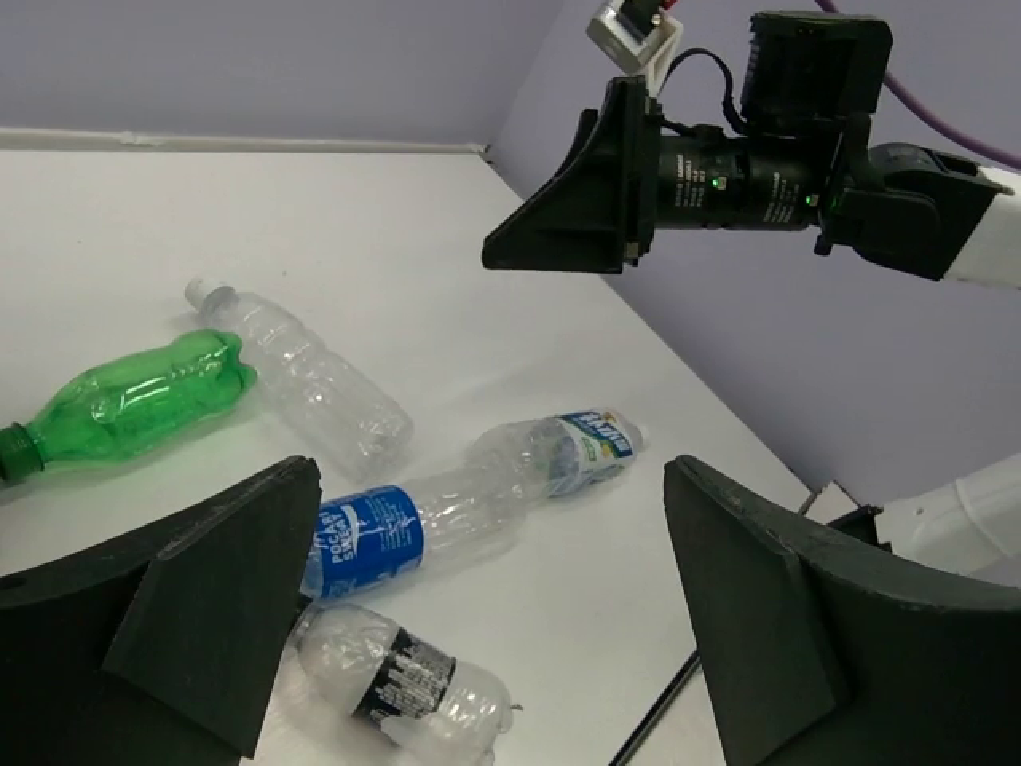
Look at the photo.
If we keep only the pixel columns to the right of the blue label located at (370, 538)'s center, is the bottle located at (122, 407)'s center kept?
No
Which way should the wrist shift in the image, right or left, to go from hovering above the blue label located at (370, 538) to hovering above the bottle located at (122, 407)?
Left
